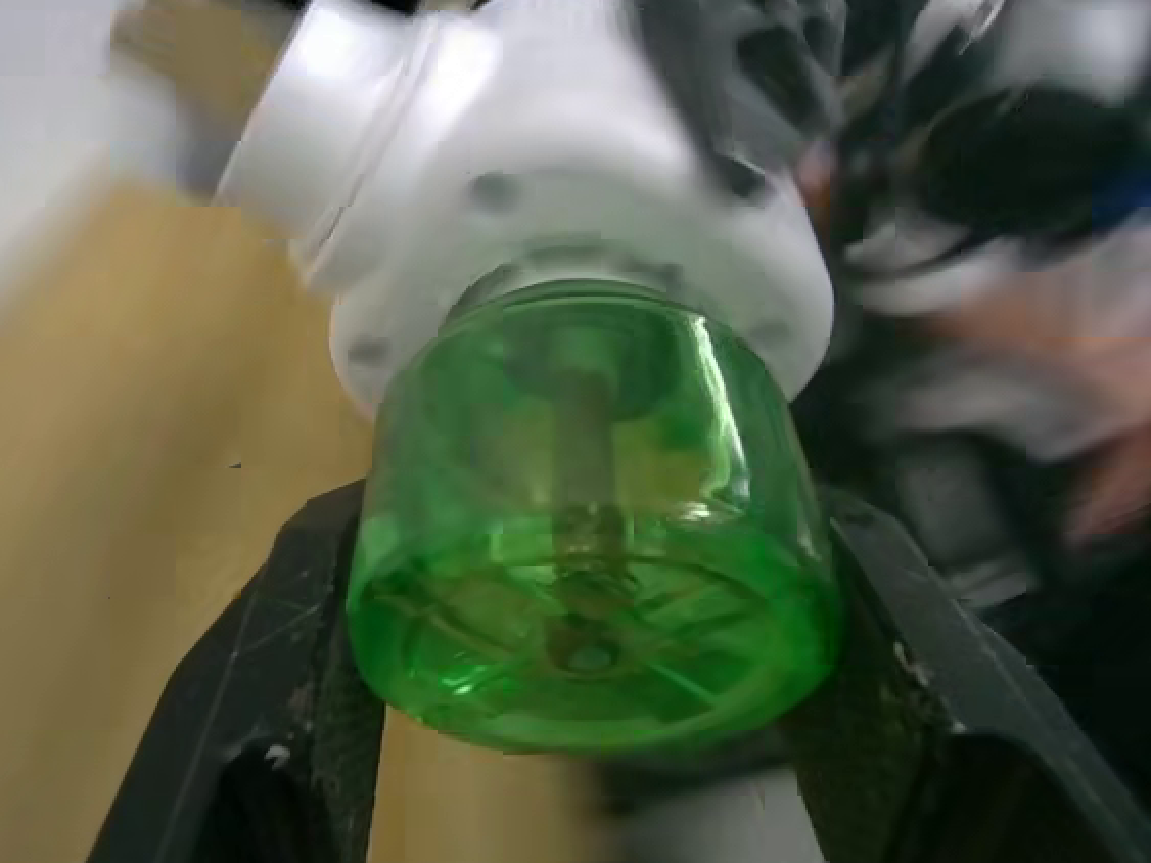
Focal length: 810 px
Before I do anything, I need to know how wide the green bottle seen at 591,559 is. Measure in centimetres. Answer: 3.8
